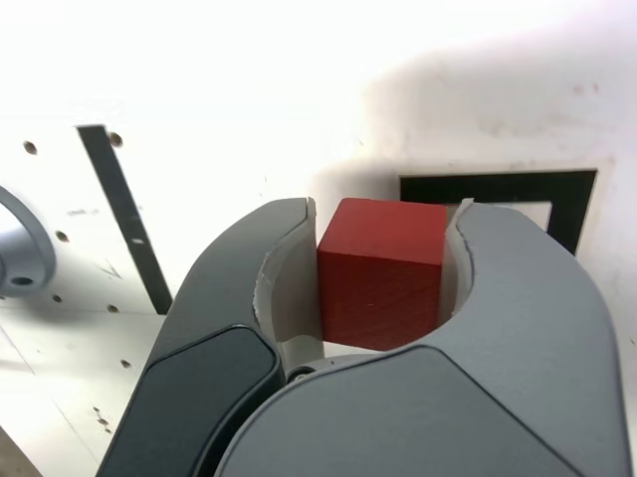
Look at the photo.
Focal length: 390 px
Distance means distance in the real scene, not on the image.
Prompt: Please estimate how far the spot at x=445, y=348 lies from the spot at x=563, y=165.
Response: 177 millimeters

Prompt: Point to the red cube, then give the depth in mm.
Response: x=380, y=273, 114 millimeters

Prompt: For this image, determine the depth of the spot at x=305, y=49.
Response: 188 millimeters

